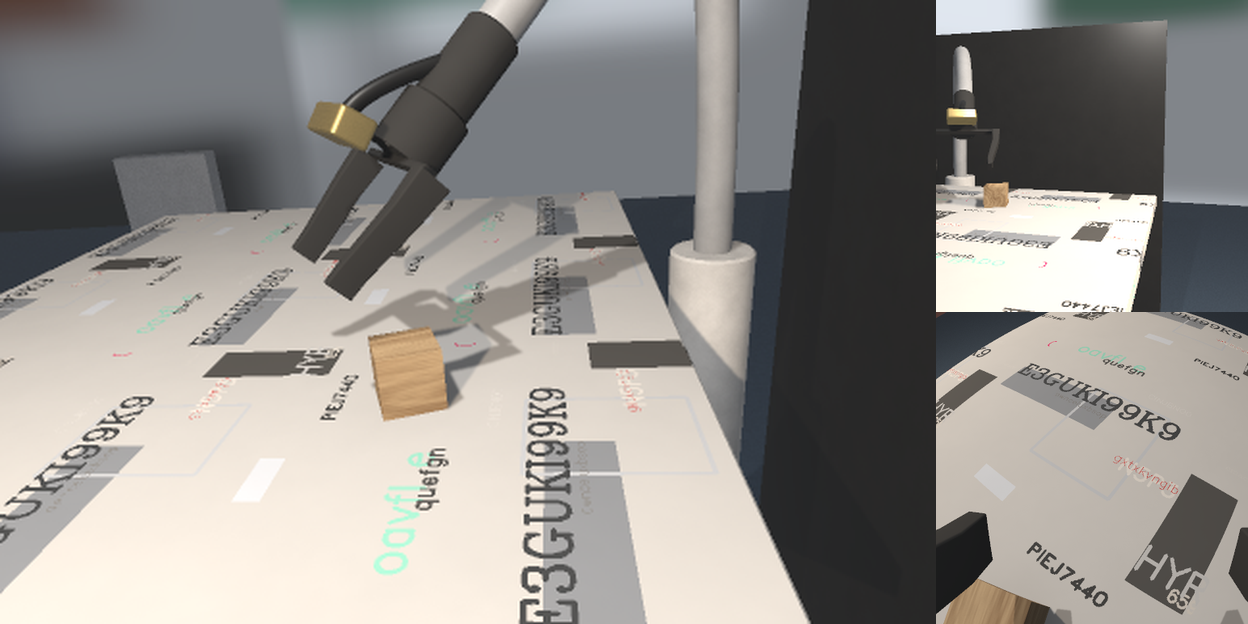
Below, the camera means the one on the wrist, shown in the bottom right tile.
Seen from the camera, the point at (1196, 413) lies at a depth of 268 millimetres.
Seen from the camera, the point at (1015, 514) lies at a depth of 209 millimetres.
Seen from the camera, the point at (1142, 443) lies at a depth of 246 millimetres.
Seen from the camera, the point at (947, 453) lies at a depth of 254 millimetres.
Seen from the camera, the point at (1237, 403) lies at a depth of 278 millimetres.
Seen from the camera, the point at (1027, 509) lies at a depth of 211 millimetres.
